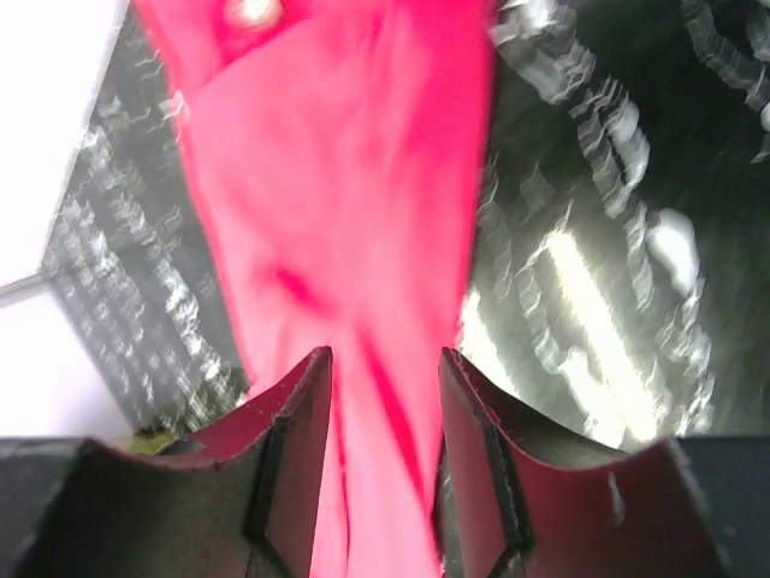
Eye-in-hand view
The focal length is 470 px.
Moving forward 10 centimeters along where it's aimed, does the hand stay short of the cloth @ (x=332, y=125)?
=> yes
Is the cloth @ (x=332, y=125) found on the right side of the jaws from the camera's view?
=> no
